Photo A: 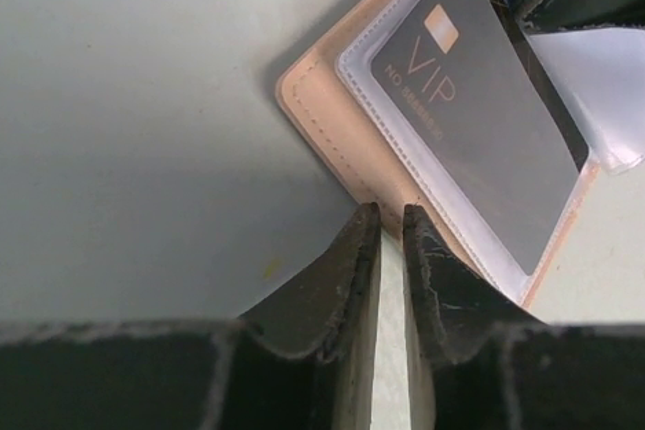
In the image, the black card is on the right.
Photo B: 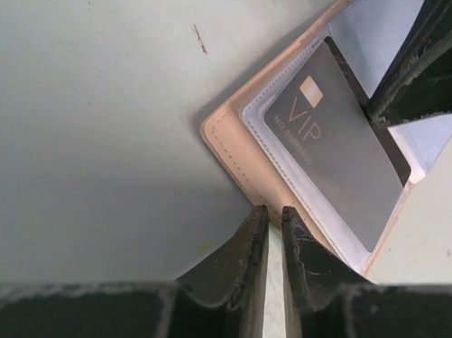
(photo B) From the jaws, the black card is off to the right as seen in the photo.
